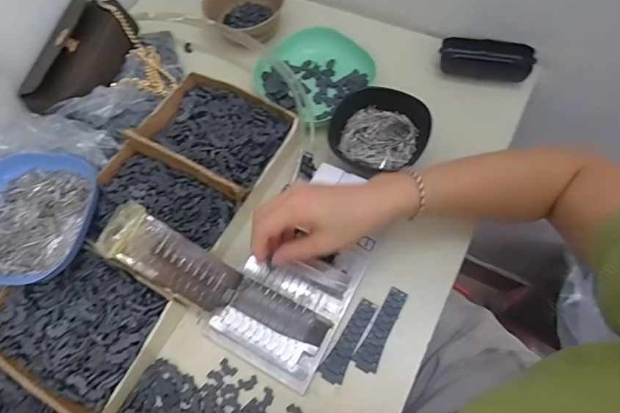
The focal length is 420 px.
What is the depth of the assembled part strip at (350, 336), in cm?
41.2
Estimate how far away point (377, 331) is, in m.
0.41
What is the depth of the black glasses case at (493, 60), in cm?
52.5
